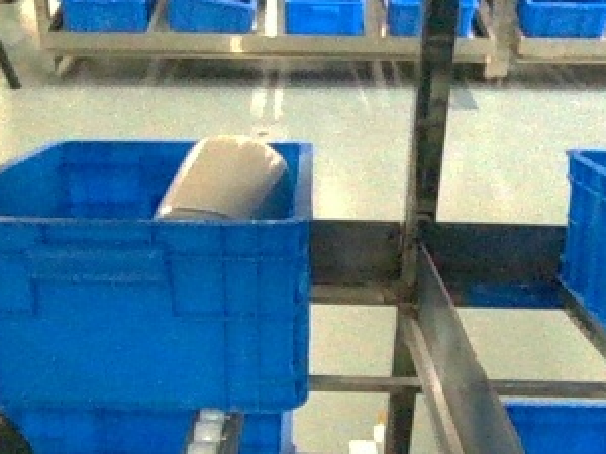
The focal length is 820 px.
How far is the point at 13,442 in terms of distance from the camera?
9.6cm

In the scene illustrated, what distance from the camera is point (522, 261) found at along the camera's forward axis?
105.1cm

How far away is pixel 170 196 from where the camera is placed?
913 mm

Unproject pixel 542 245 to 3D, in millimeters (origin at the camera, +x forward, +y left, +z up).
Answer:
(1047, -309, -24)

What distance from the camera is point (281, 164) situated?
0.94 m

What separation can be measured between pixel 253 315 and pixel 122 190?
1.518 ft

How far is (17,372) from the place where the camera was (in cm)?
65.3

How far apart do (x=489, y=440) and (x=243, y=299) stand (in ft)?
0.73

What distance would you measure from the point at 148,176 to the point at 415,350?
1.324 ft

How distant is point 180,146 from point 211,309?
1.444ft

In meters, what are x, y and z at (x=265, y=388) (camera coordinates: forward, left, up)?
(0.659, 0.031, -0.132)

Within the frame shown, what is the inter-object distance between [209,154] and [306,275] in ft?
1.14

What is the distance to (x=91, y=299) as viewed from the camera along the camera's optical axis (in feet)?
2.08

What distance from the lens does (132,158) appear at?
103.9 cm

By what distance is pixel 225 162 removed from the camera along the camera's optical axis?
3.034ft

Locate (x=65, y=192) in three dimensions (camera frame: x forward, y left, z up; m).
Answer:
(1.045, 0.302, 0.043)

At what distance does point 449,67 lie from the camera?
36.96 inches

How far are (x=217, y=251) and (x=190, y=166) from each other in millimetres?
333
